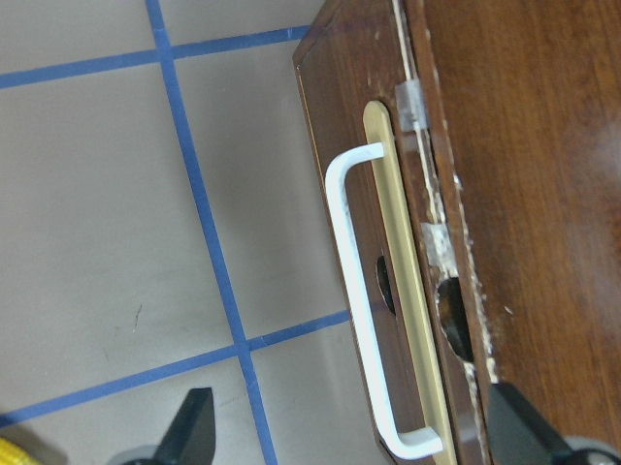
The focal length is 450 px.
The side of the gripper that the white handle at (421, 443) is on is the right.
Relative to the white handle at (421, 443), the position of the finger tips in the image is higher.
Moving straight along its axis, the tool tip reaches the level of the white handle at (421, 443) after 7.3 cm.
